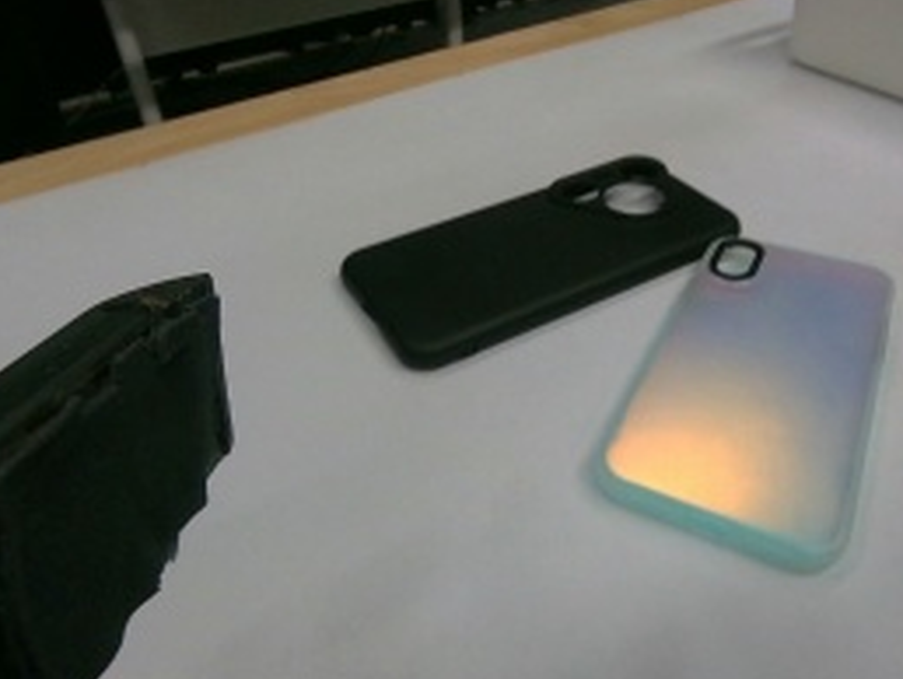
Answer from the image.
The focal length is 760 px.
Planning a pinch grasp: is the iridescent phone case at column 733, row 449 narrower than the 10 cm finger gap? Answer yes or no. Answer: Yes
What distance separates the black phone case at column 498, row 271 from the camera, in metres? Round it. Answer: 0.31 m
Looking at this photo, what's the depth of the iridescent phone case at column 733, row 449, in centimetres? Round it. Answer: 23 cm
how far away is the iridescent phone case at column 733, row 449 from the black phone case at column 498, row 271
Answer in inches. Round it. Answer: 5 in
